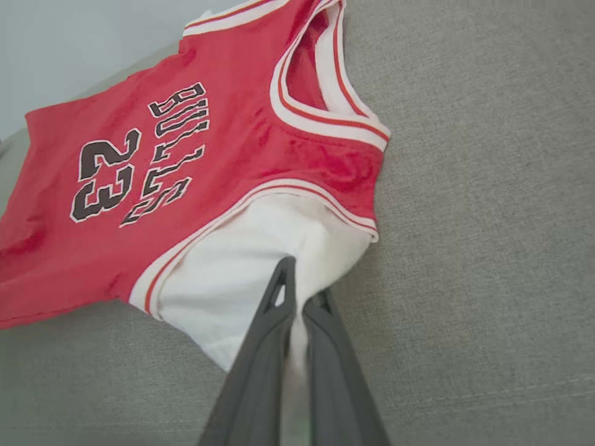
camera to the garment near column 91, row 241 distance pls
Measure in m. approximately 0.250 metres
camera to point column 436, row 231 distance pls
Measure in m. approximately 0.167 metres
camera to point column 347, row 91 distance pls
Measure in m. approximately 0.217 metres
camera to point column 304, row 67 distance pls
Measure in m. approximately 0.239 metres
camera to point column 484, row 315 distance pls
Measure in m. approximately 0.148 metres
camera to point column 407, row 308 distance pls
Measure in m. approximately 0.160 metres
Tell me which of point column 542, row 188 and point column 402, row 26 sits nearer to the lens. point column 542, row 188
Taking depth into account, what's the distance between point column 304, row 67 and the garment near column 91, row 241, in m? approximately 0.225 metres
